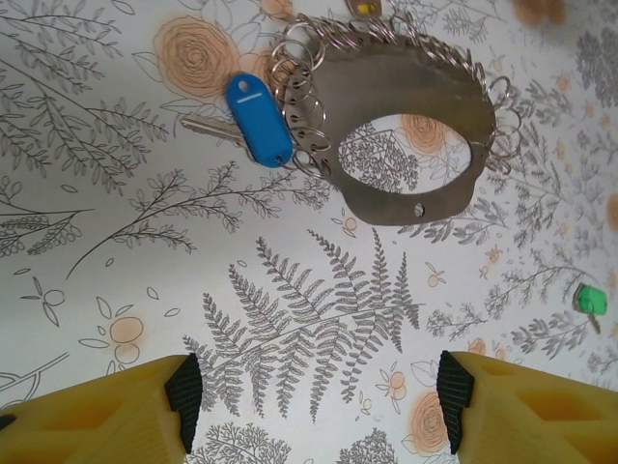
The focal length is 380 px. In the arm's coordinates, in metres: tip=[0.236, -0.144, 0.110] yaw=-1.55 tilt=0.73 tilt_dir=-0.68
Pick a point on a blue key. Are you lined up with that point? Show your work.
Blue key: pixel (259, 122)
Spot straight below the gripper: (216, 321)
Offset right in the image ~ 0.018 m
Offset up in the image ~ 0.098 m
Image right, in the arm's axes = (cos(yaw), sin(yaw)) = (cos(-1.55), sin(-1.55)) = (0.021, -1.000)
Image up, in the arm's axes = (-sin(yaw), cos(yaw)) = (1.000, 0.021)
Move = offset right * image right + offset up * image up = 0.018 * (0.021, -1.000) + 0.098 * (1.000, 0.021) = (0.098, -0.016) m
New position = tip + move = (0.236, -0.144) + (0.098, -0.016) = (0.334, -0.160) m
Length of the move = sqrt(0.098**2 + (-0.016)**2) = 0.099 m
Lined up (within 0.02 m)? 0.099 >= 0.02, so no
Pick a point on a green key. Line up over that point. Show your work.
Green key: pixel (589, 300)
Spot straight below the gripper: (216, 321)
Offset right in the image ~ 0.323 m
Offset up in the image ~ -0.010 m, after correcting for the viewing angle (in raw pixels, the point is above the landing spot)
Image right, in the arm's axes = (cos(yaw), sin(yaw)) = (cos(-1.55), sin(-1.55)) = (0.021, -1.000)
Image up, in the arm's axes = (-sin(yaw), cos(yaw)) = (1.000, 0.021)
Move = offset right * image right + offset up * image up = 0.323 * (0.021, -1.000) + (-0.010) * (1.000, 0.021) = (-0.003, -0.323) m
New position = tip + move = (0.236, -0.144) + (-0.003, -0.323) = (0.233, -0.467) m
Length of the move = sqrt((-0.003)**2 + (-0.323)**2) = 0.323 m
Lined up already (within 0.02 m)? 0.323 >= 0.02, so no
